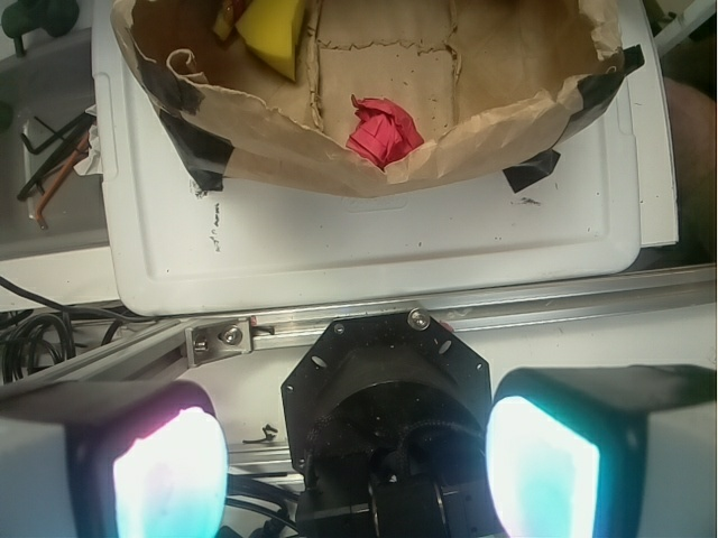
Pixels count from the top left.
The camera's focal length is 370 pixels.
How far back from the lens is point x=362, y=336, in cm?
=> About 26.0 cm.
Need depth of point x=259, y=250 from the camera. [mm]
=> 269 mm from the camera.
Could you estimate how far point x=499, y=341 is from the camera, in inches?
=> Close to 11.0 in.
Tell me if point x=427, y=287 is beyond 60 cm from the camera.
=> nope
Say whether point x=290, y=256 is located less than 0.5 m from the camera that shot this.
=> yep
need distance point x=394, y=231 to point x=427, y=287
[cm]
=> Approximately 4.7 cm.
